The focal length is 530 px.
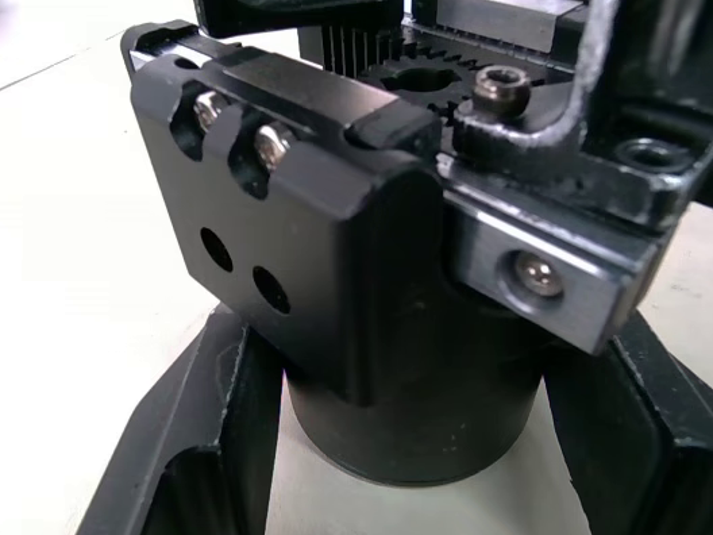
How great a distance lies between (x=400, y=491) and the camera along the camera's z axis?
0.09 meters

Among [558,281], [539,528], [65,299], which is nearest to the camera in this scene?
[558,281]

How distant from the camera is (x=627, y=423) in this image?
63 mm

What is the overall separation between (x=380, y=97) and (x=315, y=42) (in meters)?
0.03

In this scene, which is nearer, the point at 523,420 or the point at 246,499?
the point at 246,499

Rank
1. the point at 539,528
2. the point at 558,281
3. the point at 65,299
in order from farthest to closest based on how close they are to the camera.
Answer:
the point at 65,299 > the point at 539,528 > the point at 558,281

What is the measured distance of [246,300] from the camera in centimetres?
6.6

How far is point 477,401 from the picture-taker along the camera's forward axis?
7.4 cm

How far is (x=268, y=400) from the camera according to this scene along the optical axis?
75mm

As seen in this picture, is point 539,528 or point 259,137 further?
point 539,528

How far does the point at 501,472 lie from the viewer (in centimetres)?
9.2

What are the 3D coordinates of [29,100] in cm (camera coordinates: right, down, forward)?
(-12.8, -6.5, 20.7)

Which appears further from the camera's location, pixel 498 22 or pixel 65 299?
pixel 65 299

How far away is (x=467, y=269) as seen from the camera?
0.182ft

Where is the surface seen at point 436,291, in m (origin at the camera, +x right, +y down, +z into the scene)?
(0.009, 0.002, 0.057)

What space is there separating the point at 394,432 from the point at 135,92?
0.183 ft

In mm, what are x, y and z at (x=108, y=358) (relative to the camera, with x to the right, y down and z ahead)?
(-51, 19, 110)

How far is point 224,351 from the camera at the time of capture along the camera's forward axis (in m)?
0.07

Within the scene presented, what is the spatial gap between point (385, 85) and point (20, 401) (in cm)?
9.3

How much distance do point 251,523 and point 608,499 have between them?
45 millimetres

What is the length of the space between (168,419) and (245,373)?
1.0cm

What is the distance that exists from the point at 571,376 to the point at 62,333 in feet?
0.34

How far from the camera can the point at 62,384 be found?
0.348 ft
